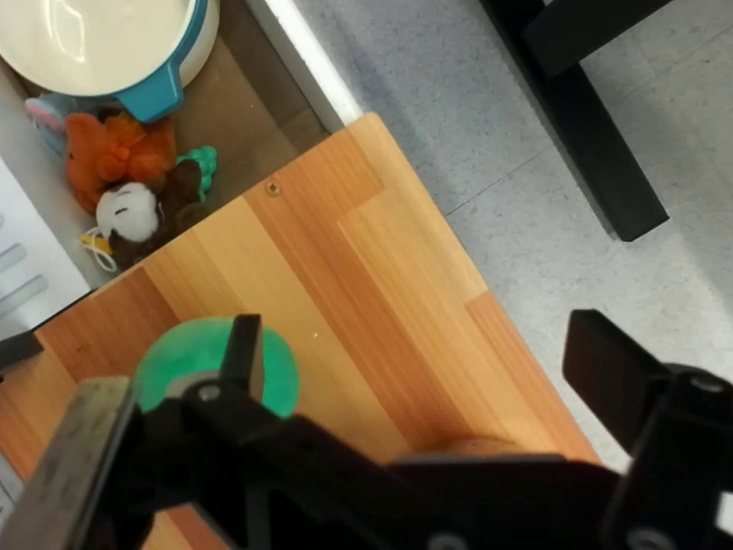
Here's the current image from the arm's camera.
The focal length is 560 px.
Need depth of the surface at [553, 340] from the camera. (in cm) 90.2 centimetres
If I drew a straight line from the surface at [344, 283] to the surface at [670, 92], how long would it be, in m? 0.822 metres
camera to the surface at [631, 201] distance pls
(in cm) 86.2 centimetres
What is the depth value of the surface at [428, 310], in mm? 282 millimetres
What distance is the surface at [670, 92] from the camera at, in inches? 35.0 inches
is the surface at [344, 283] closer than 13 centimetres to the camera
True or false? False
